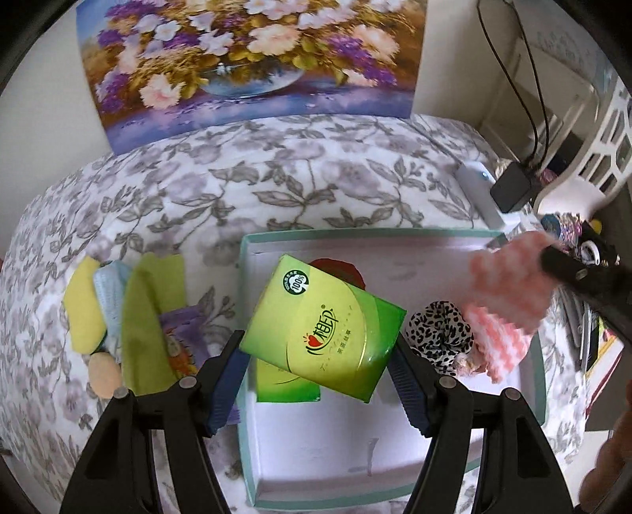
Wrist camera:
Pick the farther one: the green tissue pack seen at 328,316 or the flowered bedspread seen at 277,178. Tell me briefly. -> Probably the flowered bedspread.
Pick the farther one: the point at 434,144 or the pink-and-white chevron cloth seen at 510,285. Tell me briefly. -> Probably the point at 434,144.
Pick the farther one: the power strip seen at 480,190 or the purple packet seen at 182,340. Tell me briefly. -> Probably the power strip.
Pick the farther one: the point at 140,148 or the green cloth seen at 146,316. Tell me briefly. -> Probably the point at 140,148.
Pick the farther one: the light blue cloth seen at 113,293 or the point at 120,221. Tell me briefly. -> Probably the point at 120,221.
Could you tell me how far apart the leopard-print scrunchie seen at 441,336 and the green tissue pack seen at 328,316 really are? A rough figure will do. Tell me briefly. -> About 12 cm apart.
How far into the scene is the leopard-print scrunchie seen at 441,336, counting from the camera? A rough figure will do. Tell me briefly. -> Maybe 16 cm.
